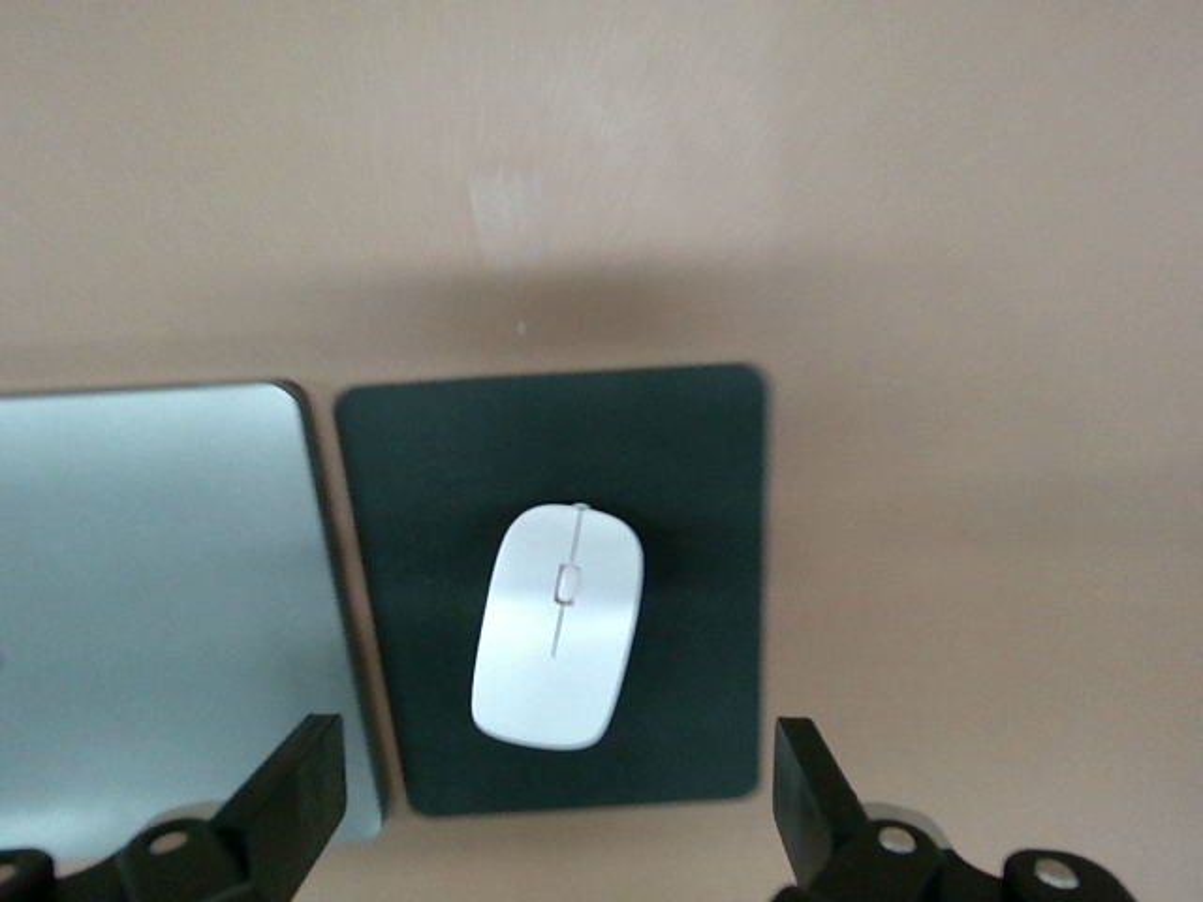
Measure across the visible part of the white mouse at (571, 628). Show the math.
True span ≈ 5.8 cm
Edges: (486, 611), (630, 640)
Span in pixels = √((630 - 486)² + (640 - 611)²) = 147 px
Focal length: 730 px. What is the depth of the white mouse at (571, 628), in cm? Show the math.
Distance = focal length × true span / span in pixels = 730 × 5.8 / 147 = 28.8 cm
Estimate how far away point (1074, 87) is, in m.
0.241
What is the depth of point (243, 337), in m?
0.260
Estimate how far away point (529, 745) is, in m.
0.324
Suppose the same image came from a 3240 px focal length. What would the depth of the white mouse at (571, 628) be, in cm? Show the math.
Distance = focal length × true span / span in pixels = 3240 × 5.8 / 147 = 127.8 cm
